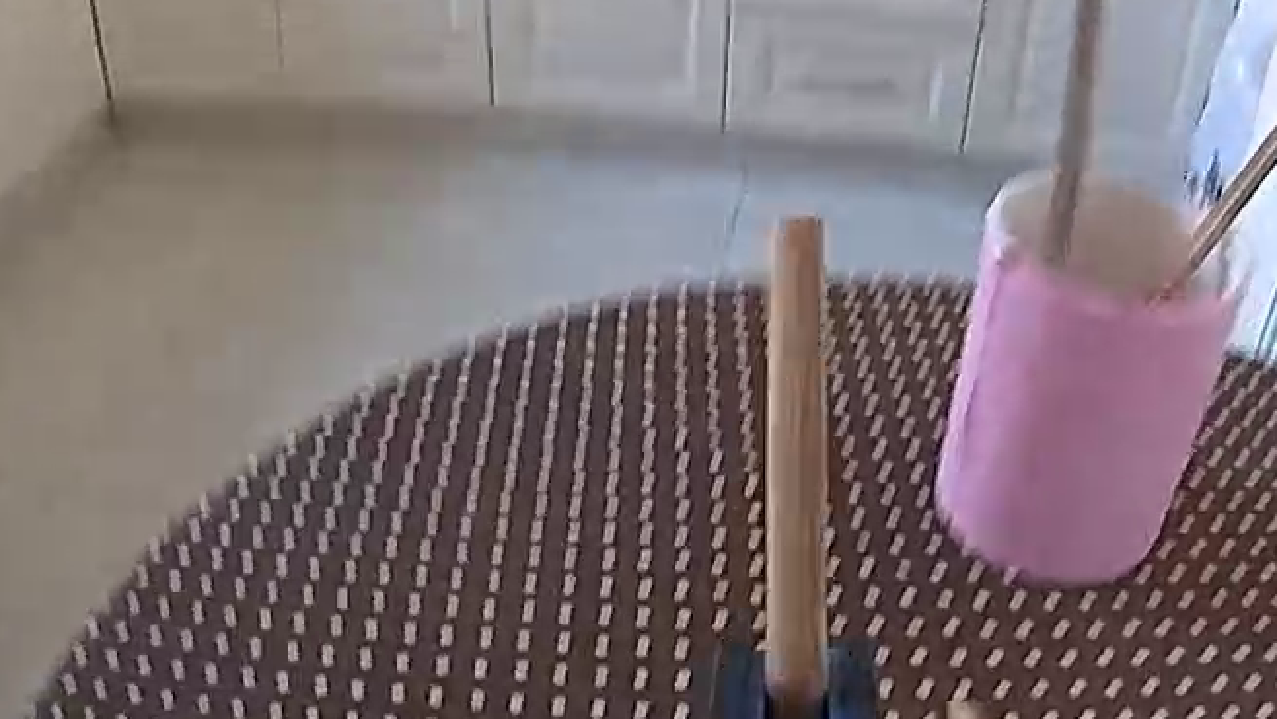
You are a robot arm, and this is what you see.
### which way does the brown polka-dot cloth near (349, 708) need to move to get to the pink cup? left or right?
Right

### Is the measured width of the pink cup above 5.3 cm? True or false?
True

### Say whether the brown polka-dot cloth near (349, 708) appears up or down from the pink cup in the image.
Down

